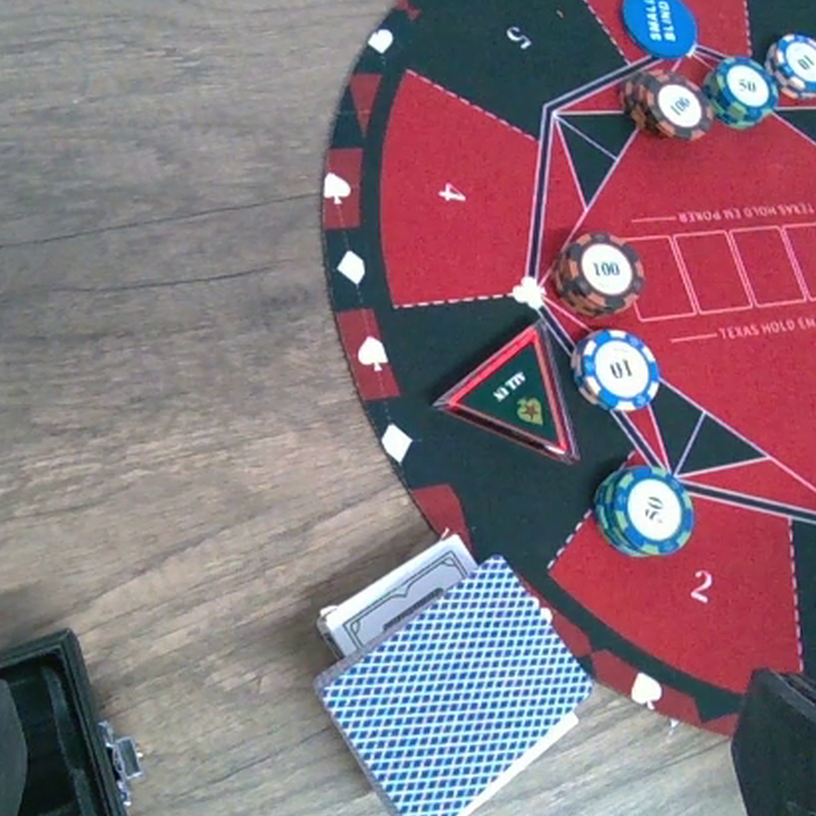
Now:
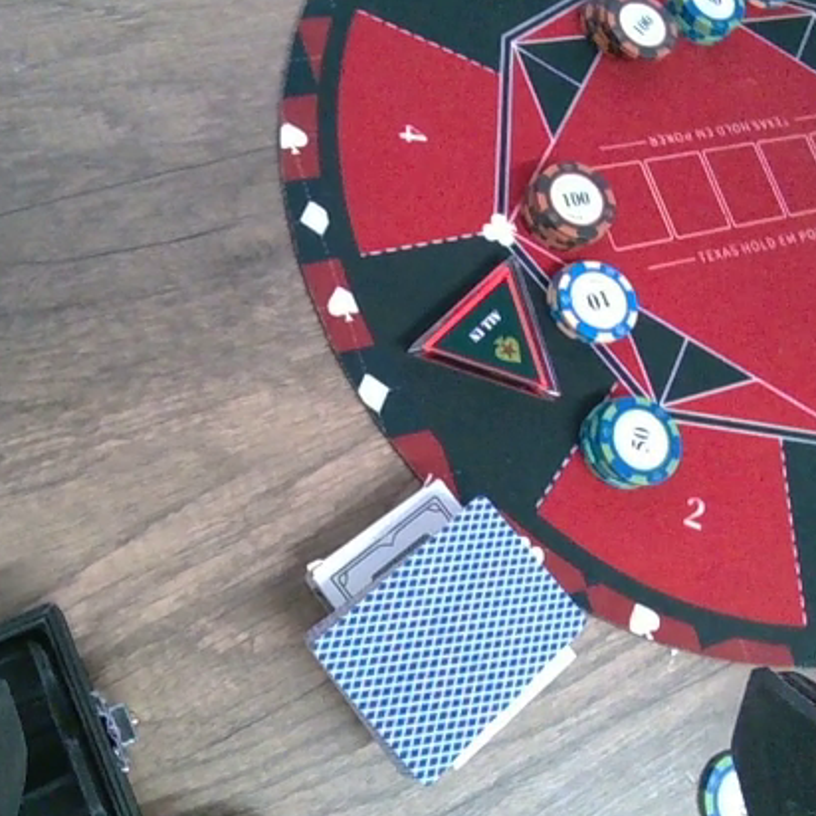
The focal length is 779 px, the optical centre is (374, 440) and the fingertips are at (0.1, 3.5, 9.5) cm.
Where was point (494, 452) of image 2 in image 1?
[510, 511]
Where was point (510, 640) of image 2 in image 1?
[516, 701]
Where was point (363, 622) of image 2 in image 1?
[373, 672]
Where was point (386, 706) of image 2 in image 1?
[390, 758]
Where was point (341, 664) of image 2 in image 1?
[349, 713]
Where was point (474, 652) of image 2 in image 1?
[480, 711]
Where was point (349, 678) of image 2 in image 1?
[356, 727]
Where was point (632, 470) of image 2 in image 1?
[644, 539]
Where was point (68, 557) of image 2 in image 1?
[85, 583]
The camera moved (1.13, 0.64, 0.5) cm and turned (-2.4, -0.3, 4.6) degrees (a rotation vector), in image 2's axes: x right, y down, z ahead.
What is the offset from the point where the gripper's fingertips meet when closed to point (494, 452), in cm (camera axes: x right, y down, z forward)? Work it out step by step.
Match in image 1: (510, 511)
Lens distortion: small
Corrected for the turn = (510, 511) rotated by (2.4, 0.3, -4.6) degrees = (518, 467)
Parallax in x = 518 - 494 = 24 px
Pixels from centre = 518 - 374 = 144 px
Depth = (focal length * move right - pixels from centre * move ahead) / parallax = (779 * 1.13 - 144 * 0.5) / 24 = (880.27 - 72) / 24 = 808.27 / 24 = 33.7 cm
Right of the camera = (x - centre x) * depth / focal length = (494 - 374) * 33.7 / 779 = 5.2 cm
Down from the camera = (y - centre y) * depth / focal length = (452 - 440) * 33.7 / 779 = 0.5 cm
From the fingertips = (right, down, depth) - fingertips = (5.2, 0.5, 33.7) - (0.1, 3.5, 9.5) = (5.1, -3.0, 24.2) cm
Between the fingers? no
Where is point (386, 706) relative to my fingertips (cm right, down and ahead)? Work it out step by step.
Match in image 1: (390, 758)
Lens distortion: small
Corrected for the turn = (390, 758) rotated by (2.4, 0.3, -4.6) degrees = (418, 718)
Parallax in x = 418 - 386 = 32 px
Pixels from centre = 418 - 374 = 44 px
Depth = (focal length * move right - pixels from centre * move ahead) / parallax = (779 * 1.13 - 44 * 0.5) / 32 = (880.27 - 22) / 32 = 858.27 / 32 = 26.8 cm
Right of the camera = (x - centre x) * depth / focal length = (386 - 374) * 26.8 / 779 = 0.4 cm
Down from the camera = (y - centre y) * depth / focal length = (706 - 440) * 26.8 / 779 = 9.2 cm
From the fingertips = (right, down, depth) - fingertips = (0.4, 9.2, 26.8) - (0.1, 3.5, 9.5) = (0.3, 5.7, 17.3) cm
Between the fingers? no
